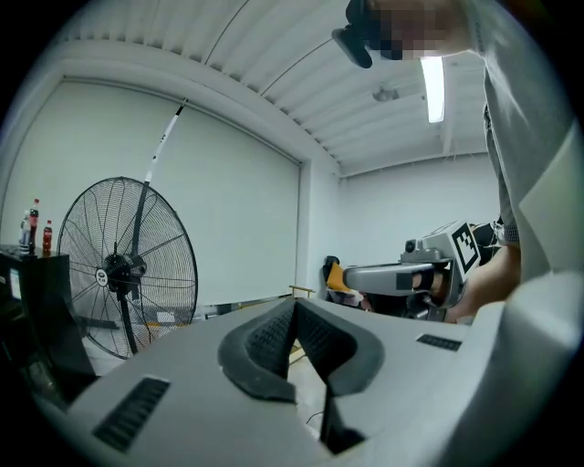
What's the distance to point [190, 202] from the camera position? 1.03 m
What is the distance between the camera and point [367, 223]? 2.07 m
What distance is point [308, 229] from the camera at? 1.75 m
